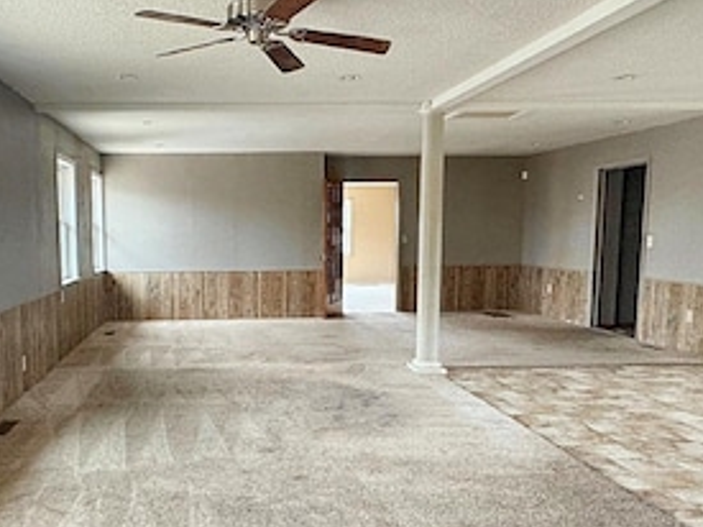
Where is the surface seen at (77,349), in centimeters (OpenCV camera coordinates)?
(-315, 99, 726)

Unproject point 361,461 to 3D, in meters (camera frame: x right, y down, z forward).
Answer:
(0.02, 1.14, 3.87)

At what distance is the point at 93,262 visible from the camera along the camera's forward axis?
28.9 ft

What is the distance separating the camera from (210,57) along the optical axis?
14.5ft

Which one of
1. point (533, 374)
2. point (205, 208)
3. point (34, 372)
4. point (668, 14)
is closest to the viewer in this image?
point (668, 14)

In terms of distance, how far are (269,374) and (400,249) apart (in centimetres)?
519

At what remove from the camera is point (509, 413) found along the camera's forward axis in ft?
16.8

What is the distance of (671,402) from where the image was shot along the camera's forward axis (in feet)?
18.6

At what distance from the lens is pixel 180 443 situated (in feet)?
13.2

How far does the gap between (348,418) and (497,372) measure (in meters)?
2.26

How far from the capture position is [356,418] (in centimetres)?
479

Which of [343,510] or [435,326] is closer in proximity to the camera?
[343,510]

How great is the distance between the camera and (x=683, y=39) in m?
4.74

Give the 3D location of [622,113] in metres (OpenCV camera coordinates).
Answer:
(2.55, -1.44, 7.45)

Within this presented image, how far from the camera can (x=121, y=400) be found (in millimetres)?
5013

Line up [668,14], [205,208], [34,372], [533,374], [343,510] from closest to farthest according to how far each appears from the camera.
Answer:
[343,510] < [668,14] < [34,372] < [533,374] < [205,208]

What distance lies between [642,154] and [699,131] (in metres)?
0.93

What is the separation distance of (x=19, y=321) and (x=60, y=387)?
2.29ft

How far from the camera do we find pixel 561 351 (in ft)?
25.6

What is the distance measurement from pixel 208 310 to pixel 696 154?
6.23 metres

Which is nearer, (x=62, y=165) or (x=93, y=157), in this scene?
(x=62, y=165)

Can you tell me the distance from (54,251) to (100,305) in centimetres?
286

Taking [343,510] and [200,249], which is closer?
[343,510]
